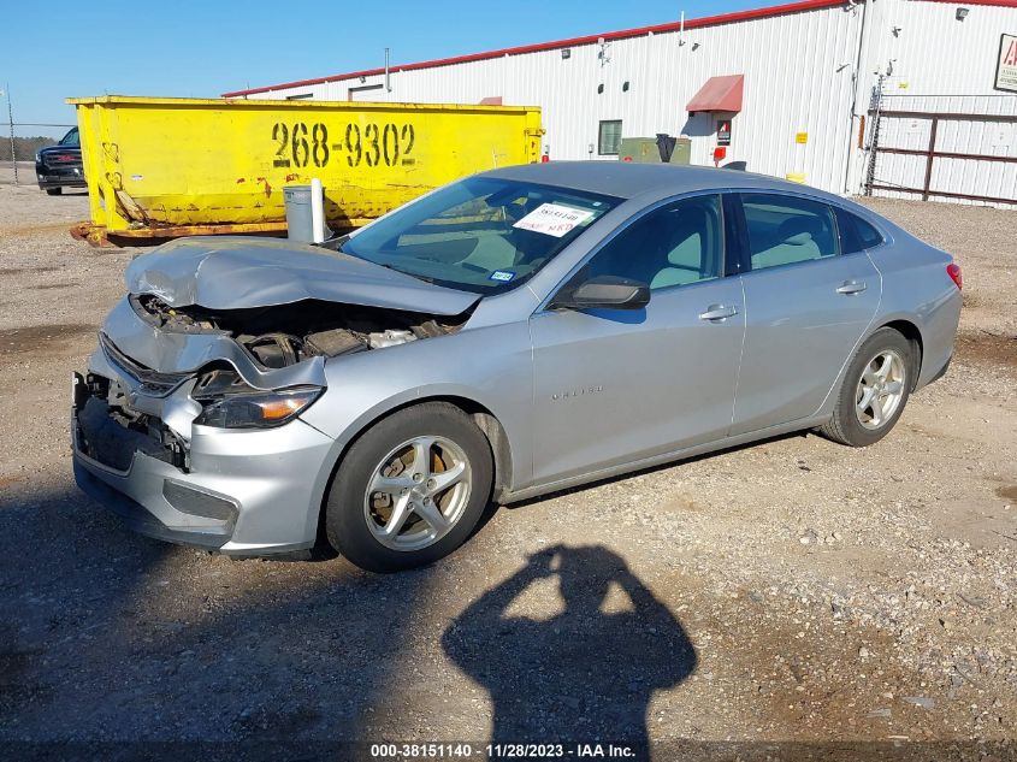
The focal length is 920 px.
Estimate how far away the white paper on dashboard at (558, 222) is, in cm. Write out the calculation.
Opposite edges: (513, 227), (594, 212)
Actual span ~ 38.8 cm
Span in pixels = sqrt((594 - 513)**2 + (227 - 212)**2) = 82 px
Distance from the camera = focal length * actual span / span in pixels = 920 * 38.8 / 82 = 435.3 cm
